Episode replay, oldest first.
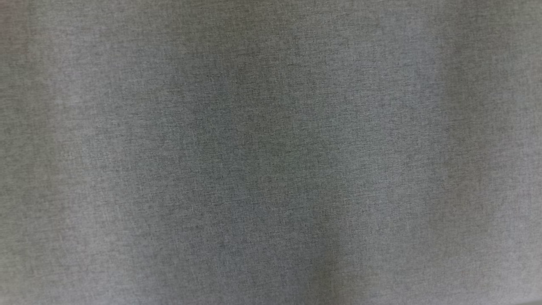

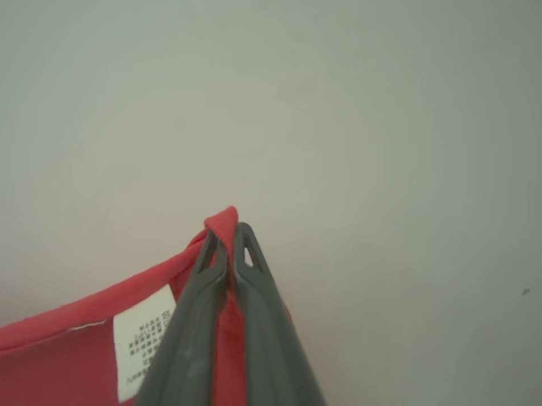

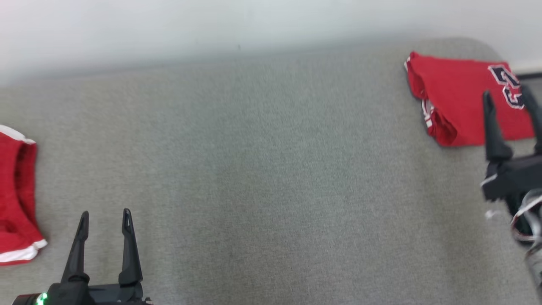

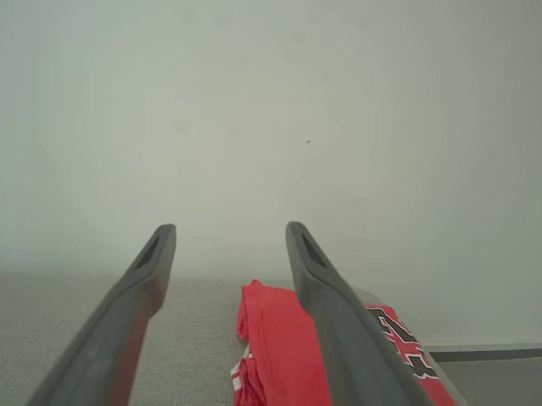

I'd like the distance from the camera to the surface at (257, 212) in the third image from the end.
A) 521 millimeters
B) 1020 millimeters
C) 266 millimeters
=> C
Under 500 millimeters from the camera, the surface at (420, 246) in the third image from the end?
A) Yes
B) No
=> A
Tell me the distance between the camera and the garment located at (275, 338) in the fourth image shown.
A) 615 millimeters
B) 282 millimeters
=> B
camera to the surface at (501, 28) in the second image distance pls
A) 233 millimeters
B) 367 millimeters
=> A
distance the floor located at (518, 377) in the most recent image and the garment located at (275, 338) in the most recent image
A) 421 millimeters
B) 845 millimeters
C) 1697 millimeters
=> B
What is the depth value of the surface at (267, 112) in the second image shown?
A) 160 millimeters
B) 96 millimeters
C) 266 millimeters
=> C
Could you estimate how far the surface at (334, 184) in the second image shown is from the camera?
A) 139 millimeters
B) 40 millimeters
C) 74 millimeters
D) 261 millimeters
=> D
